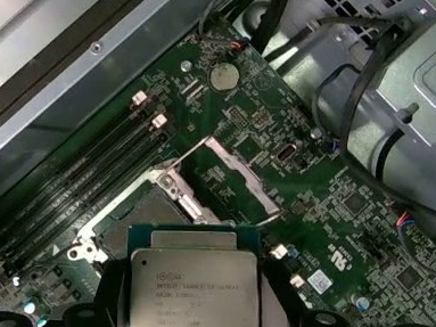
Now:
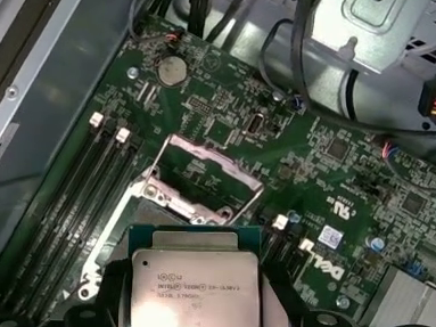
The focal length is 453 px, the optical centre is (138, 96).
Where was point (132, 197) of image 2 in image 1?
[147, 181]
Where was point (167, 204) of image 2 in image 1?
[178, 199]
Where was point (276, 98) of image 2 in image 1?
[312, 135]
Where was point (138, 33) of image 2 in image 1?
[204, 31]
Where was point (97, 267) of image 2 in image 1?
[93, 234]
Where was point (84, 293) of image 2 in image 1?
[73, 254]
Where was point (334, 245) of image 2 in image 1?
[320, 290]
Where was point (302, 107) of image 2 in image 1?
[335, 152]
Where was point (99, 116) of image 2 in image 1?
[143, 96]
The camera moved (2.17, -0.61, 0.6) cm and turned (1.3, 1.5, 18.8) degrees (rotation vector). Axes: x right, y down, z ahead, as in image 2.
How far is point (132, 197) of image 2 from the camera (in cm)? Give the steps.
Same point in image 1: (147, 181)
Lens distortion: small
Without the rotation = (147, 181) rotated by (-1.3, -1.5, -18.8) degrees = (164, 186)
Shift in x = 164 - 132 = 32 px
Pixels from centre = 164 - 138 = 26 px
Depth = (focal length × move right - pixels from centre × move ahead) / shift = (453 × 2.17 - 26 × 0.6) / 32 = (983.01 - 15.6) / 32 = 967.41 / 32 = 30.2 cm
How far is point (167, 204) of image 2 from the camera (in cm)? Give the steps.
Same point in image 1: (178, 199)
Lens distortion: small
Without the rotation = (178, 199) rotated by (-1.3, -1.5, -18.8) degrees = (199, 193)
Shift in x = 199 - 167 = 32 px
Pixels from centre = 199 - 138 = 61 px
Depth = (focal length × move right - pixels from centre × move ahead) / shift = (453 × 2.17 - 61 × 0.6) / 32 = (983.01 - 36.6) / 32 = 946.41 / 32 = 29.6 cm
